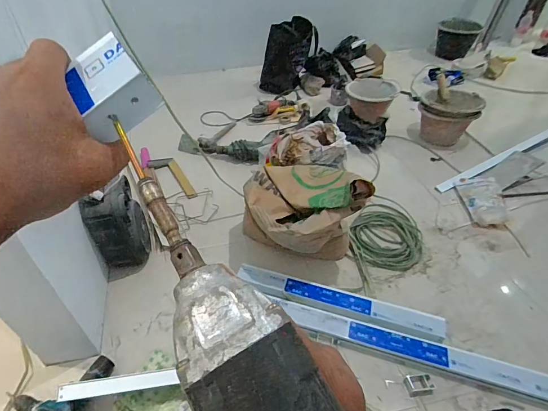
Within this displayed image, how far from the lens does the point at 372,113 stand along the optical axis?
1.636 metres

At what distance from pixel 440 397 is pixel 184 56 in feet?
6.820

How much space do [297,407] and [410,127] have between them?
1.840m

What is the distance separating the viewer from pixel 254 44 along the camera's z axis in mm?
2120

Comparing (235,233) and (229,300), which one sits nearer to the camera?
(229,300)

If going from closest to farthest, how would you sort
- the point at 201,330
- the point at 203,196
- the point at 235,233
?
1. the point at 201,330
2. the point at 235,233
3. the point at 203,196

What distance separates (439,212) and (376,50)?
4.351ft

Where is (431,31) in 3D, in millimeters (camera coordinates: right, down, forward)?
(1050, -1176, 2417)

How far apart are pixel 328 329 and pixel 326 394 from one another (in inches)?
33.15

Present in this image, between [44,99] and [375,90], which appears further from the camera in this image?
[375,90]

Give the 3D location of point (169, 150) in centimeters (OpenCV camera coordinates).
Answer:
(-50.5, -26.3, 158.8)

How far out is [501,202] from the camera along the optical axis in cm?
128.1

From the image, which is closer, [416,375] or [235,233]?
[416,375]

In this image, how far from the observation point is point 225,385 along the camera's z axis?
5.50 inches

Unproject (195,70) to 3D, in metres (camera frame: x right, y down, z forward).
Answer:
(-0.506, -0.858, 2.125)

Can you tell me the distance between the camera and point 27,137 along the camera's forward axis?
184 mm

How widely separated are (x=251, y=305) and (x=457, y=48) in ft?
8.797

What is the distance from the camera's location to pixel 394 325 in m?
0.959

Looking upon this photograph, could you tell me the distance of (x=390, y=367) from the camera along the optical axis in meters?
0.900

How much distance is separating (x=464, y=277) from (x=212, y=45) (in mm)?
1834

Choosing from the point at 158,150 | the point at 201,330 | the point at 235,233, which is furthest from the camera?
the point at 158,150

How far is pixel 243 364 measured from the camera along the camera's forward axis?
0.142m

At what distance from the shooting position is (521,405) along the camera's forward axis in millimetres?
862
